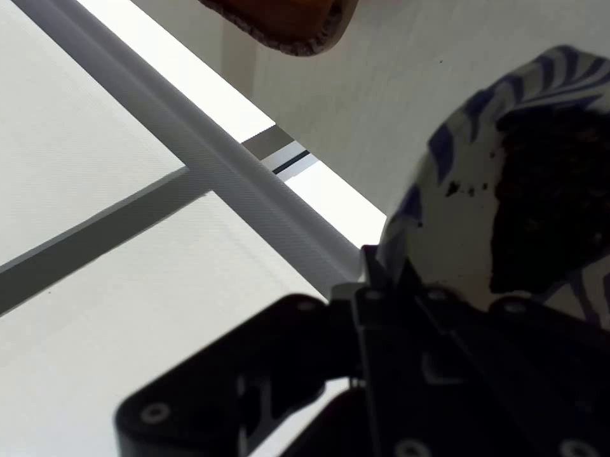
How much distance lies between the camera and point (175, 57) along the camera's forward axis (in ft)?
2.349

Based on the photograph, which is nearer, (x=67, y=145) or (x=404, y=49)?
(x=404, y=49)

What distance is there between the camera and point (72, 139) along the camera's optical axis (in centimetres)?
62.5

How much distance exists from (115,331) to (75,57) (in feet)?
1.557

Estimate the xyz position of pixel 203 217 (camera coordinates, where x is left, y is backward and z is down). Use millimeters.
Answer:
(133, -608, -15)

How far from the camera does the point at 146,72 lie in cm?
72.4

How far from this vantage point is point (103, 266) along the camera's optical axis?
532mm

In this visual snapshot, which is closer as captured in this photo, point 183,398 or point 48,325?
point 183,398

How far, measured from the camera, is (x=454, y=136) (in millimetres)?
141

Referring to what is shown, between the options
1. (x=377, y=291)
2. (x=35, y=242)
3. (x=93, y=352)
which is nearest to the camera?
(x=377, y=291)

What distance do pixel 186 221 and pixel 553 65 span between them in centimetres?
50.7

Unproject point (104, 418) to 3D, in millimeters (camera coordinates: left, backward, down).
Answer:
(196, -450, 186)

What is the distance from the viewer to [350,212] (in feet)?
2.241

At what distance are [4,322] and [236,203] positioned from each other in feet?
0.982

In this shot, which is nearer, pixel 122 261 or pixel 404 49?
pixel 404 49

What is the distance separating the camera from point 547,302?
198 millimetres

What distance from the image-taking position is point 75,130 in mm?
635

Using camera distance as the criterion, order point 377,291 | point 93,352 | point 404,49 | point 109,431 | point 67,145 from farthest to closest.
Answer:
point 67,145, point 93,352, point 404,49, point 377,291, point 109,431

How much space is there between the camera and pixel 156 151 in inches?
25.68

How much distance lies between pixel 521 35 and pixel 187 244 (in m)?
0.420

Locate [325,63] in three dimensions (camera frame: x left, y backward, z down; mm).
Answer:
(-20, -470, -166)

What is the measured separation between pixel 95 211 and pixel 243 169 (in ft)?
0.660

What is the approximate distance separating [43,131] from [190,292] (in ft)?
1.009
